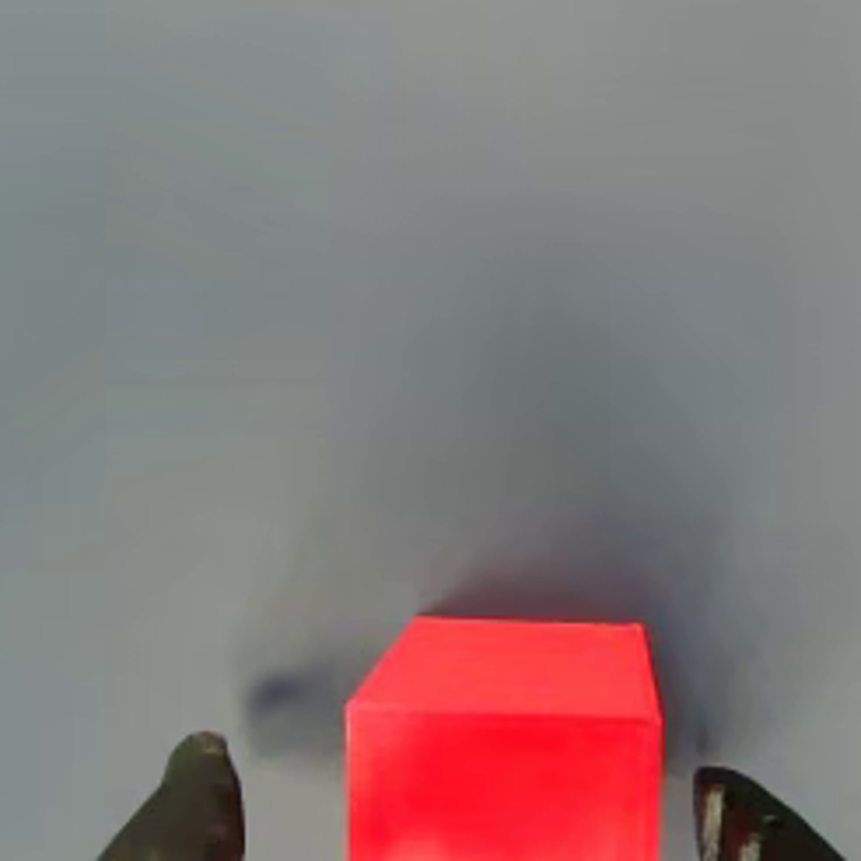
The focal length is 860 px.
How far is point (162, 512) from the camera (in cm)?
15.0
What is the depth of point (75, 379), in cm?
14.8
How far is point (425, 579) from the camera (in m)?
0.15
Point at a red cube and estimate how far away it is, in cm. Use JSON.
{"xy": [502, 764], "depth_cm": 10.6}
